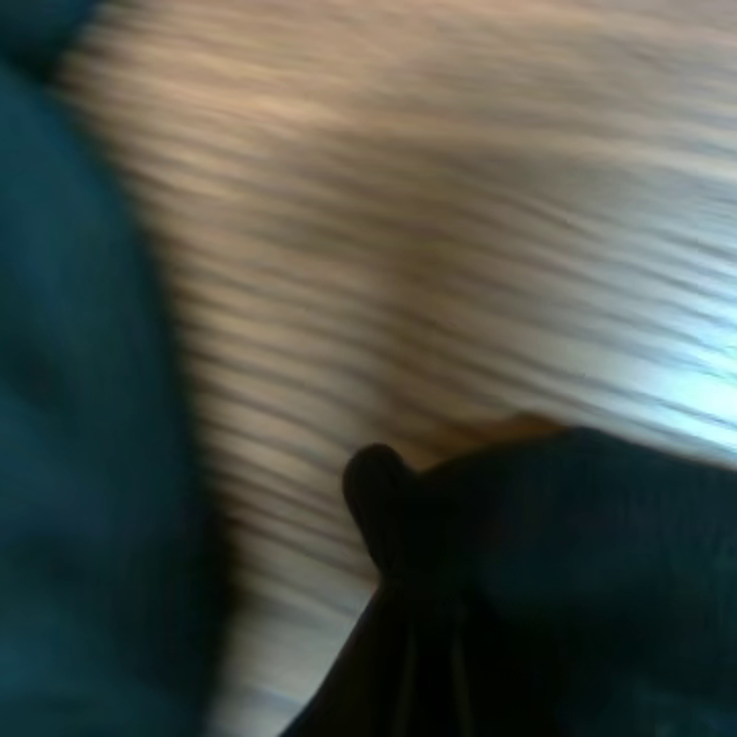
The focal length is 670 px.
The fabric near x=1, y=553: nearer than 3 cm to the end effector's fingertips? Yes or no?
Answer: No
